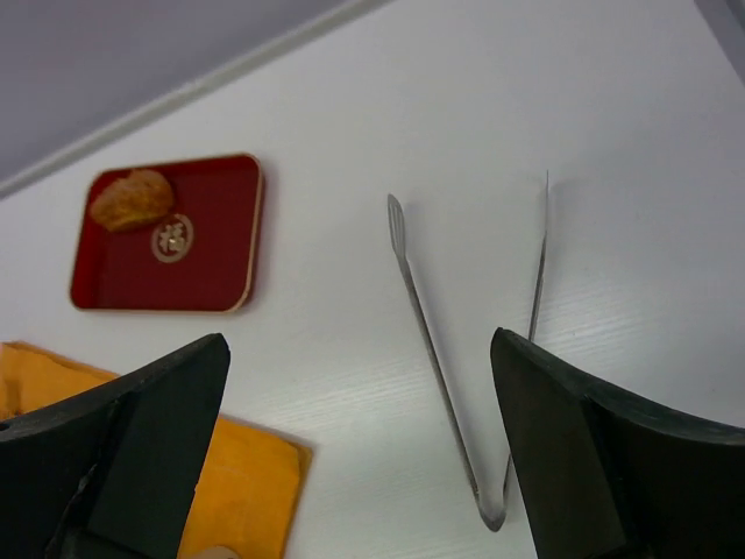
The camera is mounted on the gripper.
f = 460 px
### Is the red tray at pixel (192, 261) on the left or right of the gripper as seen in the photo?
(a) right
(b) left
b

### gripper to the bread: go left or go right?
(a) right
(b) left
b

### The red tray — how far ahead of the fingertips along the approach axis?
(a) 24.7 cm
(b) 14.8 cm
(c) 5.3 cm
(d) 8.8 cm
a

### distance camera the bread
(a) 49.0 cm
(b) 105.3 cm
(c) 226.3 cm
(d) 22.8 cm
a

